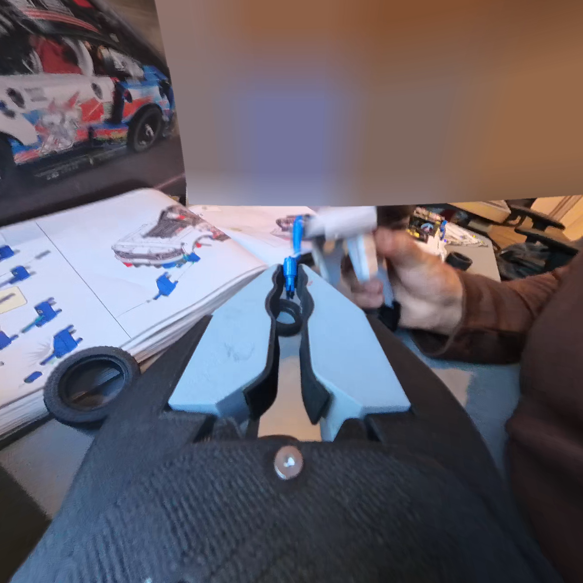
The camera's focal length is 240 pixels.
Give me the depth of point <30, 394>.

13.9 cm.

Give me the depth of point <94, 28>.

21.5 cm.

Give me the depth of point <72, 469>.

12.8 cm.

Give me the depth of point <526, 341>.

24.7 cm.

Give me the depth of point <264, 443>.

5.3 cm.

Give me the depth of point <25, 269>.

19.6 cm.

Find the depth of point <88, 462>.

5.3 cm.

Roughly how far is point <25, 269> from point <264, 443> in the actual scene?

25.7 cm.

